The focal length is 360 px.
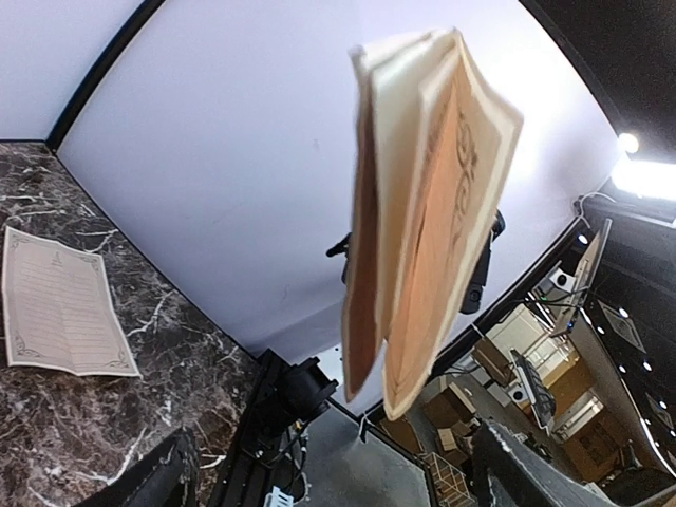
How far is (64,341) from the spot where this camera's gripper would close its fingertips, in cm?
43.0

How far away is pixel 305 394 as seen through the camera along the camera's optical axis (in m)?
0.51

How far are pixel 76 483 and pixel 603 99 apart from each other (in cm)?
296.2

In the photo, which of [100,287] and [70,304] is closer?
[70,304]

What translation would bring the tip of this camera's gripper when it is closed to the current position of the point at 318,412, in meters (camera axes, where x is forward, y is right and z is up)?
(0.420, -0.018, -0.183)

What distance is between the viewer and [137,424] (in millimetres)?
382

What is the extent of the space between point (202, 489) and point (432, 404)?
11.447ft

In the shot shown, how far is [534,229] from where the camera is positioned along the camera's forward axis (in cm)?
68.7

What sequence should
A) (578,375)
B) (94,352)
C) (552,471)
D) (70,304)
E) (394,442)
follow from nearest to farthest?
(552,471) → (94,352) → (70,304) → (394,442) → (578,375)

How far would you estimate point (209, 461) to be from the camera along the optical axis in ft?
1.39

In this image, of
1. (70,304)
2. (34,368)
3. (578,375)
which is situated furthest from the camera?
(578,375)

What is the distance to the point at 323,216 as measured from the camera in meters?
0.71

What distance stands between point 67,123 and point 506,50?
98.7 cm

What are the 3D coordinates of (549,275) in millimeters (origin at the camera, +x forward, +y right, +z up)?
(691, 482, -44)

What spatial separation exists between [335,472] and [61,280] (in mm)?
572

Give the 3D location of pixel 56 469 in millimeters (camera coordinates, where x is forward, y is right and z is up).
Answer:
(250, -277, -218)

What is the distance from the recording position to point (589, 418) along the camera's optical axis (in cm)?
396.8

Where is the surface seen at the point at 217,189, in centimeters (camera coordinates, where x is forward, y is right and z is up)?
(70.3, -22.6, 13.2)

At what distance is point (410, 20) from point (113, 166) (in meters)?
0.70

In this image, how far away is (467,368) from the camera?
745 mm

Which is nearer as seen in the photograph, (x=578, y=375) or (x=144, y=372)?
(x=144, y=372)

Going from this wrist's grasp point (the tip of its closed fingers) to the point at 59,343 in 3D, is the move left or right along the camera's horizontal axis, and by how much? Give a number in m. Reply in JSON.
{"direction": "left", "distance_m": 0.331}

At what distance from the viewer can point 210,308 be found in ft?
2.50

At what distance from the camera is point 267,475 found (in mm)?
478

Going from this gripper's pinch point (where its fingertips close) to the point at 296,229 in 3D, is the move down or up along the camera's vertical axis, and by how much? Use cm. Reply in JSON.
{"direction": "up", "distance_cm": 10.4}

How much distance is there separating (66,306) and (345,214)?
518 millimetres
